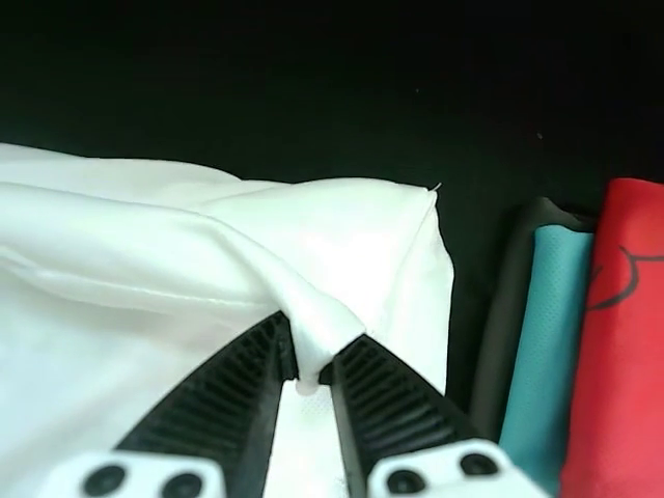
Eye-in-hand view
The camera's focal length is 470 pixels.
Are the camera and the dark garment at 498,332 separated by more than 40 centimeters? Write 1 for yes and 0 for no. 0
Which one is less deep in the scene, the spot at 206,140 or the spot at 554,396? The spot at 554,396 is closer to the camera.
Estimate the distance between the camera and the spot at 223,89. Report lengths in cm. Around 20.3 centimeters.
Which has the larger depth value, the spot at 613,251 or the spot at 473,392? The spot at 473,392 is further away.
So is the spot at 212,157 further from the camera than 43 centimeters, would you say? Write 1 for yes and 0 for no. 0
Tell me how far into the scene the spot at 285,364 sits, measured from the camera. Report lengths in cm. Close to 11.7 centimeters.
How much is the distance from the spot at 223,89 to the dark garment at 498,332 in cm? They're about 15.2 centimeters apart.
